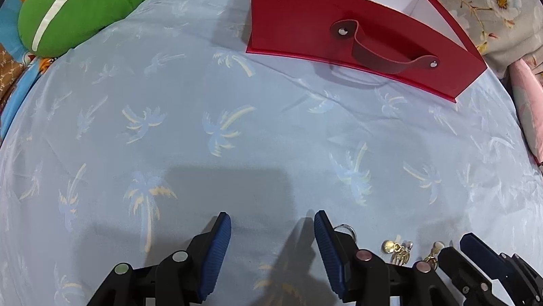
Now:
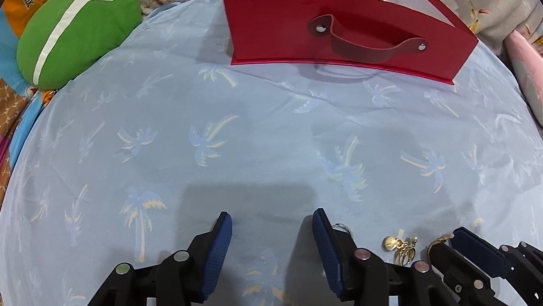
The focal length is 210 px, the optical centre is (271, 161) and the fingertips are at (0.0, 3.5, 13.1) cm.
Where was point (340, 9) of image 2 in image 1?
[363, 16]
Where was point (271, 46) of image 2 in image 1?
[290, 41]
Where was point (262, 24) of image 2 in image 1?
[286, 18]
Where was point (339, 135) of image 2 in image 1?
[350, 140]
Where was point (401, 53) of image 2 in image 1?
[414, 67]
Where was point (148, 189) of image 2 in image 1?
[156, 175]
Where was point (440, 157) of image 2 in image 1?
[437, 172]
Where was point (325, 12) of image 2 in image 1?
[350, 17]
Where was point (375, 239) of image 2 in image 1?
[374, 242]
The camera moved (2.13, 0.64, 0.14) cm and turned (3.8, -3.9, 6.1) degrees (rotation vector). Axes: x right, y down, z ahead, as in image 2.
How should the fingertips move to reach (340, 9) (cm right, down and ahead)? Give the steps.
In image 1: (363, 16)
Lens distortion: too large to triangulate
Estimated depth ≈ 15.7 cm
Right of the camera ≈ 6.7 cm
Down from the camera ≈ -14.8 cm
From the fingertips = (right, down, depth) − fingertips = (6.7, -14.8, 15.7) − (0.0, 3.5, 13.1) = (6.7, -18.3, 2.6) cm
Between the fingers? no
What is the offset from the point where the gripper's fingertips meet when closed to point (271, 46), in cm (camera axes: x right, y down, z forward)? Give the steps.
In image 1: (290, 41)
Lens distortion: significant, but it mostly cancels in the depth
With the camera's turn undone = (290, 41) rotated by (-3.8, 3.9, -6.1) degrees = (292, 56)
Shift in x = 292 − 271 = 21 px
Pixels from centre = 292 − 271 = 21 px
Depth = (focal length × move right − pixels from centre × move ahead) ÷ shift = (210 × 2.13 − 21 × 0.14) ÷ 21 = (447.3 − 2.94) ÷ 21 = 444.36 ÷ 21 = 21.2 cm
Right of the camera ≈ 0.0 cm
Down from the camera ≈ -12.9 cm
From the fingertips = (right, down, depth) − fingertips = (0.0, -12.9, 21.2) − (0.0, 3.5, 13.1) = (0.0, -16.4, 8.1) cm
Between the fingers? no
